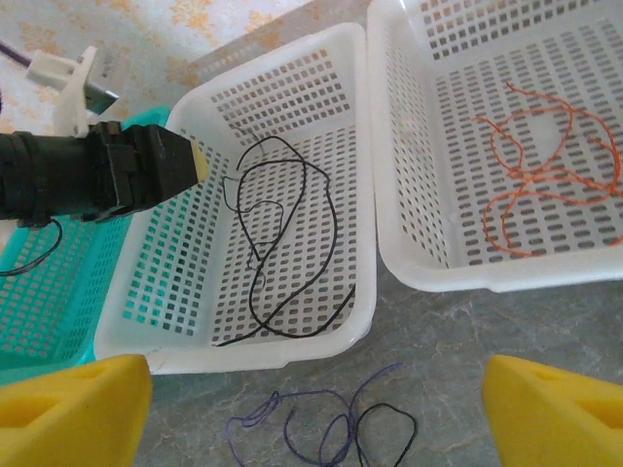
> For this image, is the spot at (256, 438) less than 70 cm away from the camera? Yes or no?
Yes
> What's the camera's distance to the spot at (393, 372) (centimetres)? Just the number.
31.1
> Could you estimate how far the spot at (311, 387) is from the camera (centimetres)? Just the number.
33.7
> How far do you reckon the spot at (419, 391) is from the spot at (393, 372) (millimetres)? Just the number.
25
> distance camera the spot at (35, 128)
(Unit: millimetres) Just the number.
651
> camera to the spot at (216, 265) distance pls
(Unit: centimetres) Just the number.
45.3
